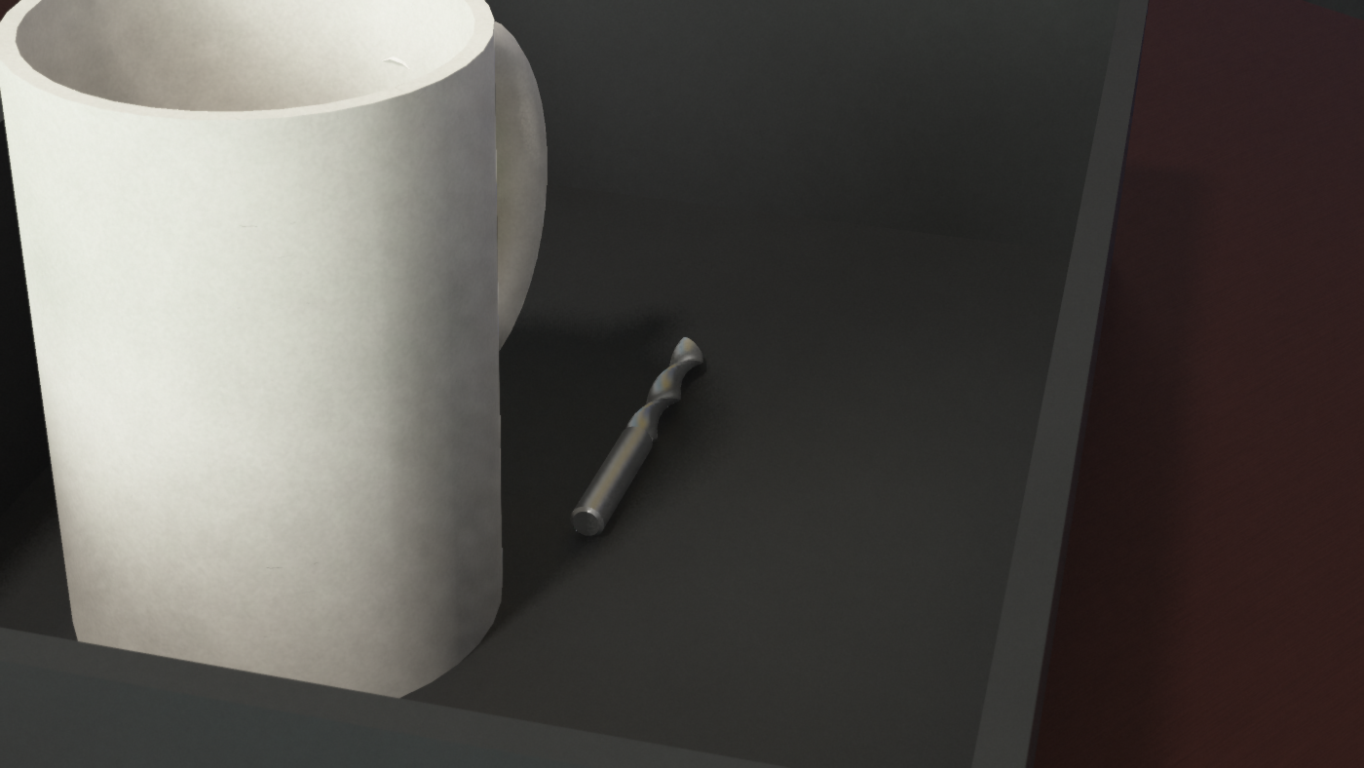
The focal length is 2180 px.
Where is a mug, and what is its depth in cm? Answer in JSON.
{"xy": [276, 320], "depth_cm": 32.0}
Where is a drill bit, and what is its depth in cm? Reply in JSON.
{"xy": [632, 444], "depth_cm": 42.3}
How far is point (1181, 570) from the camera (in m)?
0.408
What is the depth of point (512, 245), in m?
0.412
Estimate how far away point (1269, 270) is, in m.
0.518
